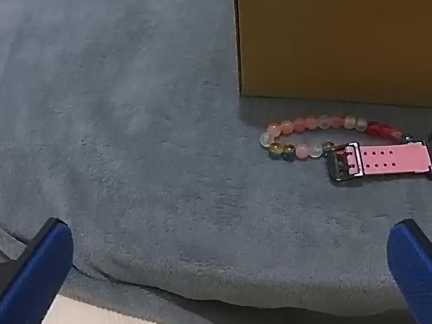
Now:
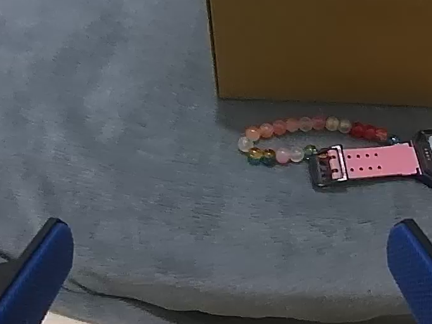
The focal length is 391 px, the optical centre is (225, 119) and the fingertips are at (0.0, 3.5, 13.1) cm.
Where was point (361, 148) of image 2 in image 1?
[377, 145]
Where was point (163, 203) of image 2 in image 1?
[188, 194]
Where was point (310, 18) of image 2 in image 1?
[334, 22]
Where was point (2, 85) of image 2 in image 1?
[29, 77]
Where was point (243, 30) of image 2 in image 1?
[270, 31]
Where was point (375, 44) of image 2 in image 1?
[395, 48]
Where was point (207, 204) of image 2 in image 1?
[230, 195]
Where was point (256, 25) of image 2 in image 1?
[283, 26]
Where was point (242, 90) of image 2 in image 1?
[264, 88]
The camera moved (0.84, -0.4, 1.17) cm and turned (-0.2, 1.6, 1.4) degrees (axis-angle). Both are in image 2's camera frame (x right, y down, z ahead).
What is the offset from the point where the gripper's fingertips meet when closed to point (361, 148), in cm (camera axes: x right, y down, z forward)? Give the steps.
Same point in image 1: (377, 145)
Lens distortion: small
Corrected for the turn = (377, 145) rotated by (0.2, -1.6, -1.4) degrees = (365, 140)
Parallax in y = 140 − 148 = -8 px, too small to triangulate
Depth ≈ 24.1 cm
Right of the camera ≈ 8.8 cm
Down from the camera ≈ 1.8 cm
From the fingertips = (right, down, depth) − fingertips = (8.8, 1.8, 24.1) − (0.0, 3.5, 13.1) = (8.8, -1.7, 11.0) cm
If I closed now, would that point be between the fingertips? no
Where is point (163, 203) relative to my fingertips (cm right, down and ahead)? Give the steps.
Same point in image 1: (188, 194)
Lens distortion: small
Corrected for the turn = (188, 194) rotated by (0.2, -1.6, -1.4) degrees = (179, 194)
Parallax in x = 179 − 163 = 16 px
Pixels from centre = 179 − 225 = -46 px
Depth = (focal length × move right − pixels from centre × move ahead) / parallax = (391 × 0.84 − (-46) × 1.17) / 16 = (328.44 − (-53.82)) / 16 = 382.26 / 16 = 23.9 cm
Right of the camera ≈ -3.9 cm
Down from the camera ≈ 5.3 cm
From the fingertips = (right, down, depth) − fingertips = (-3.9, 5.3, 23.9) − (0.0, 3.5, 13.1) = (-3.9, 1.8, 10.8) cm
If I closed now, would that point be between the fingertips? no
